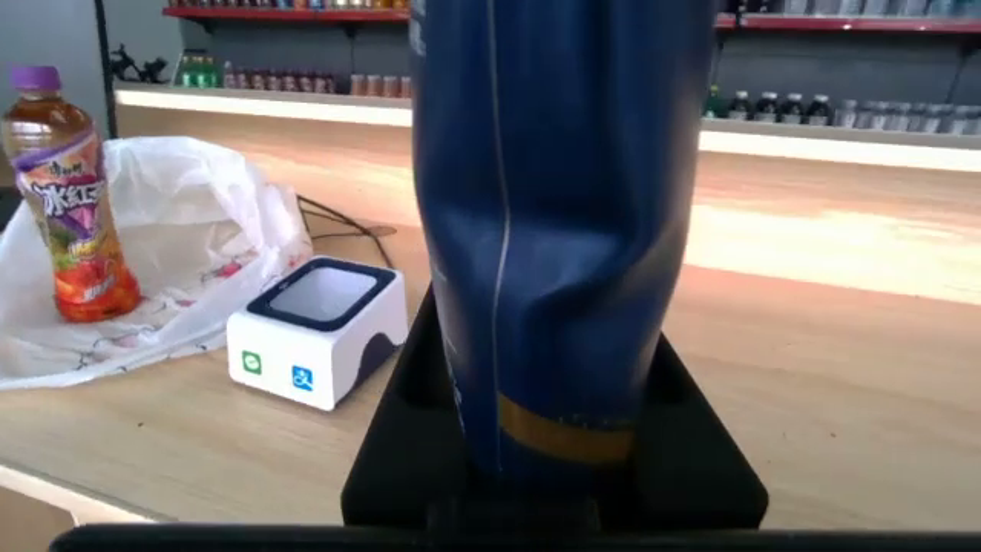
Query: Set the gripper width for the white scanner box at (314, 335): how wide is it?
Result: 13.4 centimetres
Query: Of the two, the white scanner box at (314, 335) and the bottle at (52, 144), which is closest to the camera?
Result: the white scanner box
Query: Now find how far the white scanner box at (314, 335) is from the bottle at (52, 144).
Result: 28.2 centimetres
